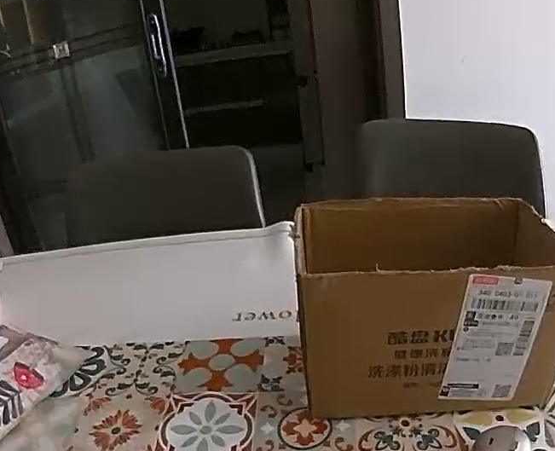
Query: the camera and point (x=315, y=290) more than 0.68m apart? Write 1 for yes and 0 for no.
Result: 0
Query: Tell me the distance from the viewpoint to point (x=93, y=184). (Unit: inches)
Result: 37.2in
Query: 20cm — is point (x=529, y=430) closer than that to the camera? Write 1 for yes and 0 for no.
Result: 0
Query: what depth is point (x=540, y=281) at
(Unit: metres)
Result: 0.379m
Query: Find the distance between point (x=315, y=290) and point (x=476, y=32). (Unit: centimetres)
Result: 139.2cm
